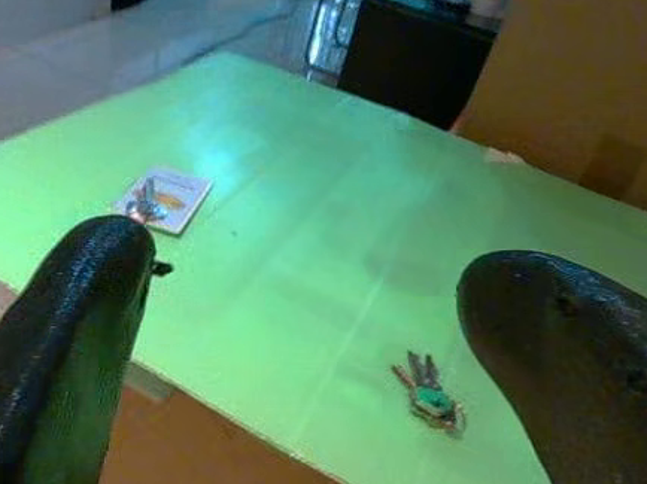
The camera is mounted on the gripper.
Guess how far the point at (x=404, y=188) is from the lens.
A: 1093 millimeters B: 545 millimeters
Answer: B
How far do you reckon the green tabletop at (x=281, y=180) is from the point at (x=442, y=173)?
A: 175 millimeters B: 86 millimeters C: 717 millimeters D: 354 millimeters
Answer: A
Depth to the green tabletop at (x=281, y=180), please.
A: 263 millimeters B: 497 millimeters
Answer: B
Where along the depth axis is the point at (x=442, y=173), counting from the camera?
A: 1670 millimeters B: 993 millimeters C: 351 millimeters D: 590 millimeters
Answer: D
Tell me the distance from the viewpoint to the point at (x=246, y=325).
A: 201 millimeters B: 65 millimeters C: 114 millimeters D: 353 millimeters
Answer: D
What distance separates the point at (x=358, y=145) from the camera?
A: 1081 millimeters B: 592 millimeters
Answer: B
From where the camera stands, is the point at (x=207, y=368) or the point at (x=5, y=417) closer?
A: the point at (x=207, y=368) B: the point at (x=5, y=417)
Answer: B
